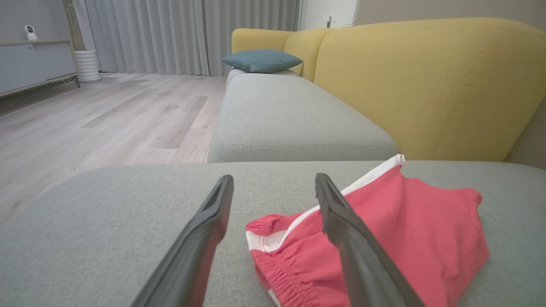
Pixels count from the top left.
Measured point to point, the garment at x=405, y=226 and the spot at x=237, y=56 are 5.6 ft apart.
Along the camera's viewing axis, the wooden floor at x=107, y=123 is 4.7 ft out.
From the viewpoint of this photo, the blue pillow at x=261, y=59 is 5.0 ft away.
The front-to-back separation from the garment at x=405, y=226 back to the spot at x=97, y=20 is 8.5 ft.
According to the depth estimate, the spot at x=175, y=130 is 4.6 ft from the camera.
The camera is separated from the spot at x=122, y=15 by 9.3 ft.
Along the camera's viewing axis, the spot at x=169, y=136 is 4.3 ft out.
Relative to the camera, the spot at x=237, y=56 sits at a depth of 5.3 ft.
